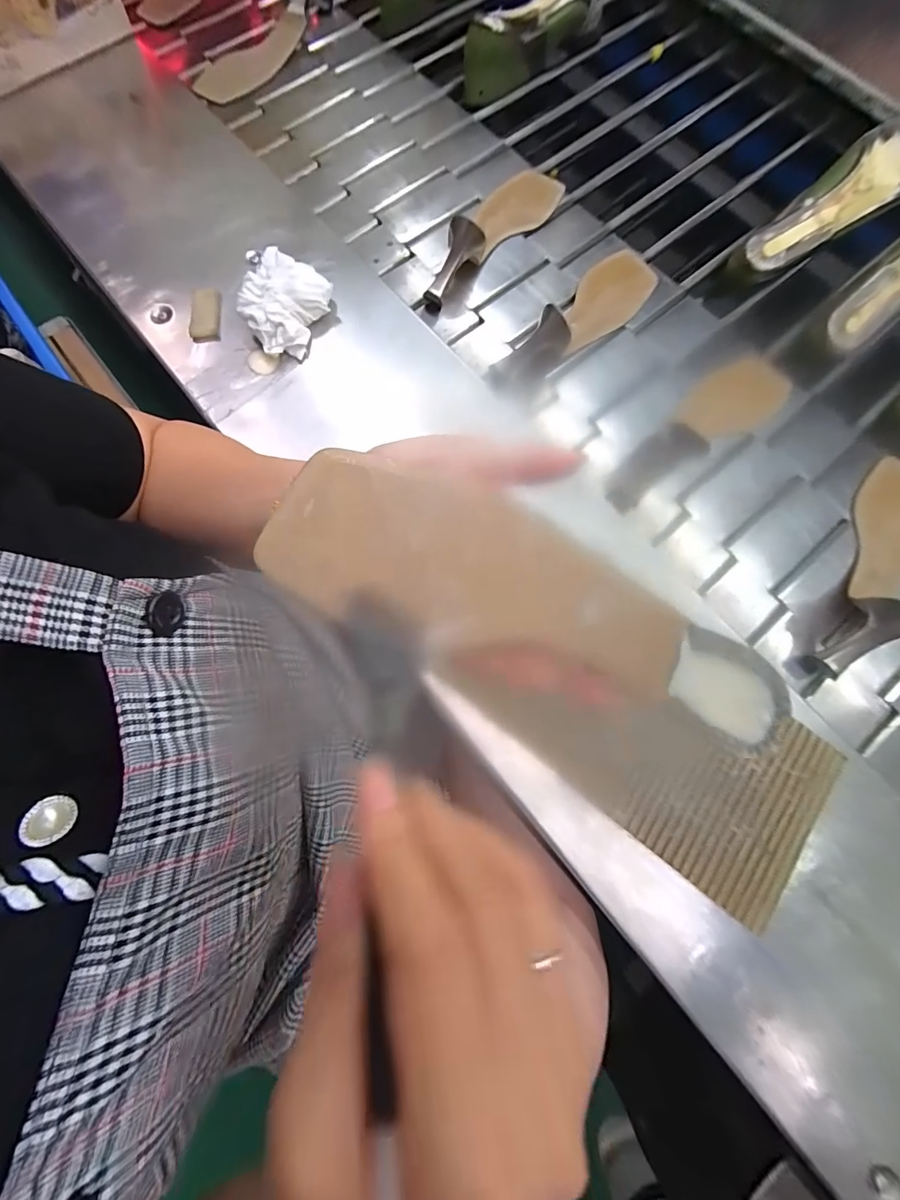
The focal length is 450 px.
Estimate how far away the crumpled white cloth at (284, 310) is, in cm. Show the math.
Edges: (246, 254), (332, 301)
Physical size ≈ 10.2 cm
Apparent size = √((332 - 246)² + (301 - 254)²) = 98 px
Distance from the camera = focal length · physical size / apparent size = 450 · 10.2 / 98 = 46.8 cm
